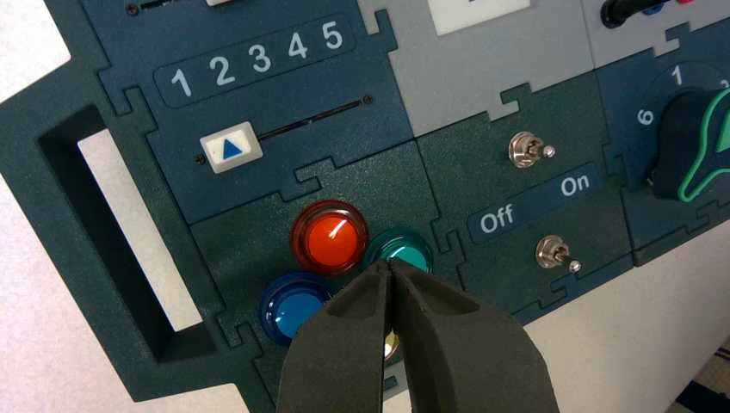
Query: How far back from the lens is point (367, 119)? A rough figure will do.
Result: 15cm
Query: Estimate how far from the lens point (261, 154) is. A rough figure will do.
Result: 14cm
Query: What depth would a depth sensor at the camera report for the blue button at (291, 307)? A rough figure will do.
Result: 15cm
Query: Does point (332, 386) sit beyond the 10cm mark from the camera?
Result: no
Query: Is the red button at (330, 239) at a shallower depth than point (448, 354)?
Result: no
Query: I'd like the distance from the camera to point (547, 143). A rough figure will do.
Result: 18cm
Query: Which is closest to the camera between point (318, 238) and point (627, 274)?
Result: point (318, 238)
